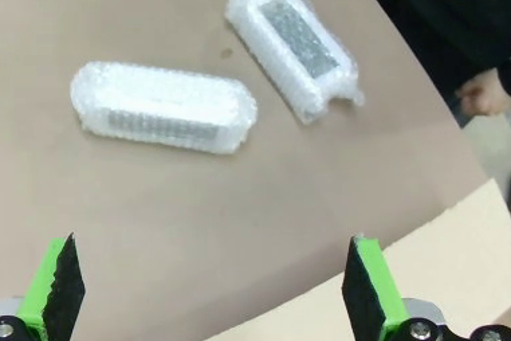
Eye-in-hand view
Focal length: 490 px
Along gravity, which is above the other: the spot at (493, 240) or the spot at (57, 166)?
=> spot at (493, 240)
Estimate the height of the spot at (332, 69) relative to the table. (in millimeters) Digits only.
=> 49
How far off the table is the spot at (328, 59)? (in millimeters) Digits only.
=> 49
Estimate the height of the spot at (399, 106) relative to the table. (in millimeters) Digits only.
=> 0
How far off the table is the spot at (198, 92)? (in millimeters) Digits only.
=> 77
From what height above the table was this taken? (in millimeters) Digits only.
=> 483
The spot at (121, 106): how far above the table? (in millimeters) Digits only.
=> 76
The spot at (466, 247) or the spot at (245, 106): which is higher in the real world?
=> spot at (466, 247)
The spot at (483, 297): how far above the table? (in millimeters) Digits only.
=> 112
